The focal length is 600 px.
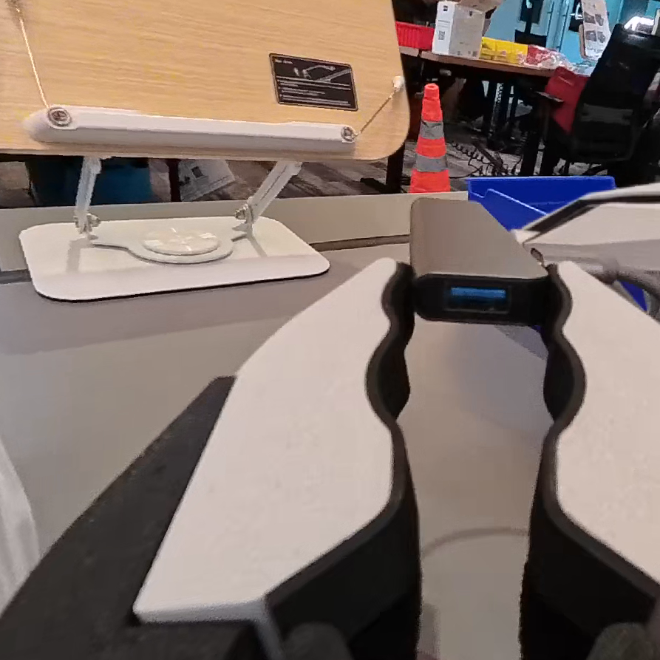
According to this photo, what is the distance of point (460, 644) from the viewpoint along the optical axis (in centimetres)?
23.4

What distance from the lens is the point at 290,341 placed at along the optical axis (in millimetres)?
106

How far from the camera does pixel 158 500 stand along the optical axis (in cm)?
8.2

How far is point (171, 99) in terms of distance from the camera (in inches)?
17.71

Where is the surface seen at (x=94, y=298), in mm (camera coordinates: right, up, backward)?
(-160, 24, -492)

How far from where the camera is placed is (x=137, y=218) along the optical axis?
2.156 feet

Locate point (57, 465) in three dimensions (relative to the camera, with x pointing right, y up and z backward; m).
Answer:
(-0.123, -0.064, -0.331)

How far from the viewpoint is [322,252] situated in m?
0.617

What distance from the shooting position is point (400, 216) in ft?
2.453

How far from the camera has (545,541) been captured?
7.0 cm

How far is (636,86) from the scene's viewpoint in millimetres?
2727
